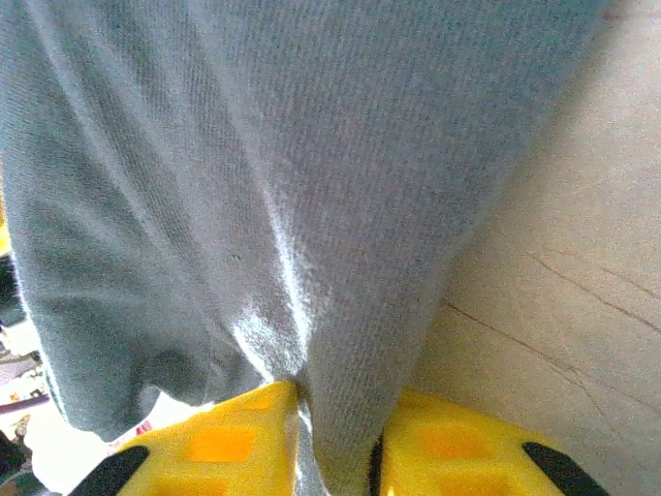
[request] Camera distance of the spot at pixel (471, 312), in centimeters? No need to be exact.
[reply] Its depth is about 7 centimeters.
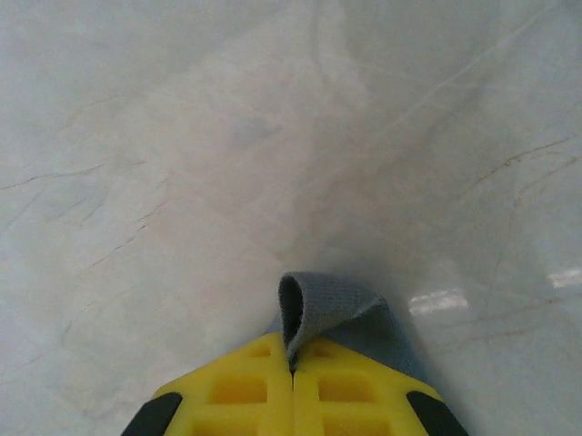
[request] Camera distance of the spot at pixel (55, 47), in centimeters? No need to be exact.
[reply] Its depth is about 9 centimeters.
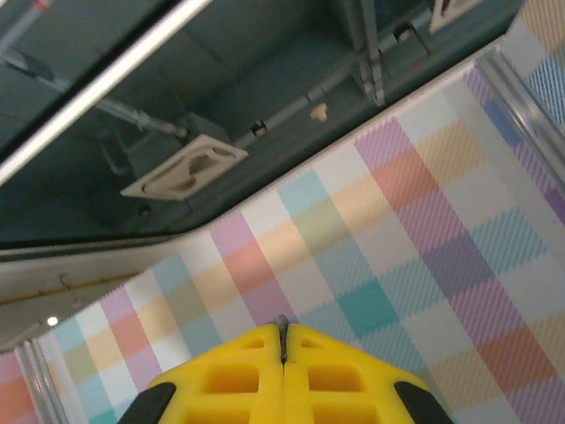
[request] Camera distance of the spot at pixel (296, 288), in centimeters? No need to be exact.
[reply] Its depth is about 68 centimeters.
